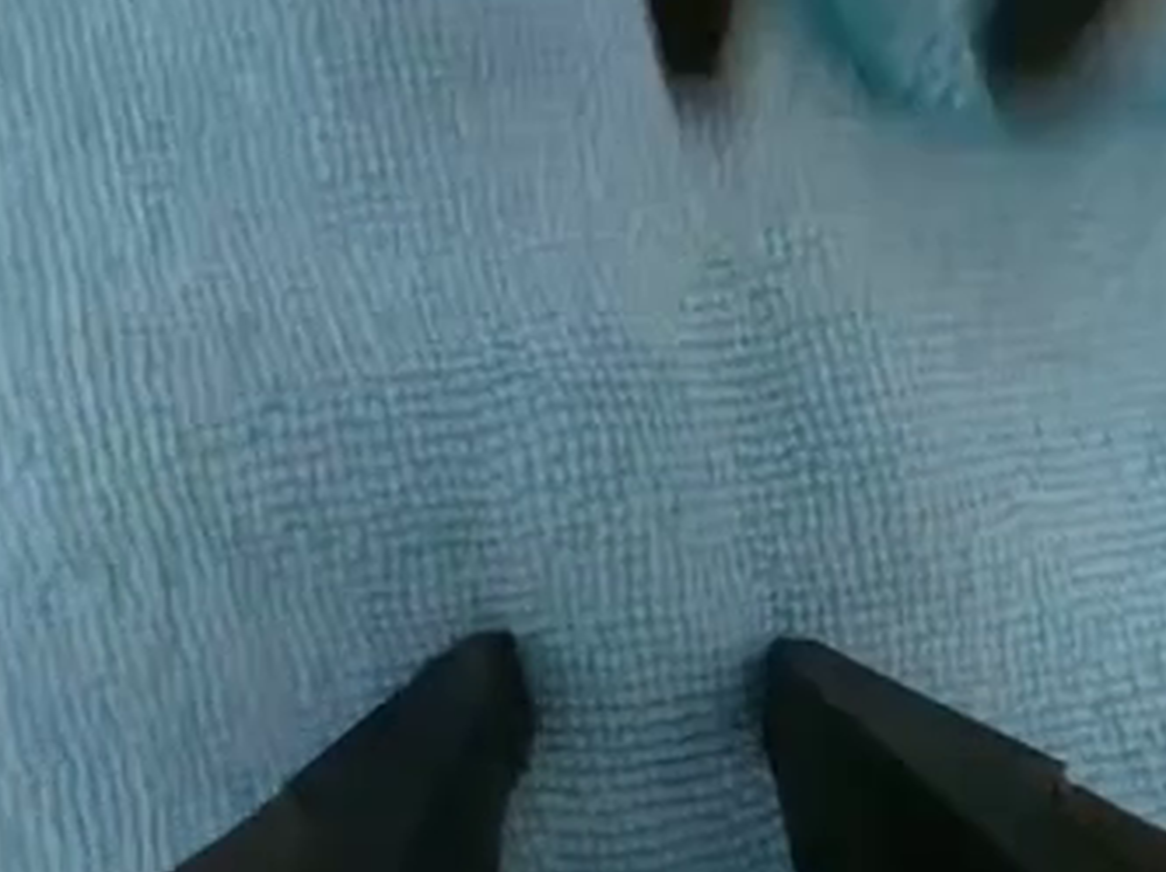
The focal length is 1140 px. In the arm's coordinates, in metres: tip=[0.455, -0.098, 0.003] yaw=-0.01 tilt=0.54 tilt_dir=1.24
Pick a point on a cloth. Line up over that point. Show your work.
Cloth: at (92, 320)
Going straight down, the gripper lands at: (618, 701)
Gap right in the picture ≈ -0.052 m
Gap up in the picture ≈ 0.036 m
Picture right, in the arm's axes = (cos(yaw), sin(yaw)) = (cos(-0.01), sin(-0.01)) = (1.000, -0.010)
Picture up, in the arm's axes = (-sin(yaw), cos(yaw)) = (0.010, 1.000)
Move = gap right · picture right + gap up · picture up = -0.052 · (1.000, -0.010) + 0.036 · (0.010, 1.000) = (-0.052, 0.037) m
New position = tip + move = (0.455, -0.098) + (-0.052, 0.037) = (0.403, -0.061) m
Distance to move = √((-0.052)² + 0.037²) = 0.064 m
Already lined up (within 0.02 m)? 0.064 ≥ 0.02, so no
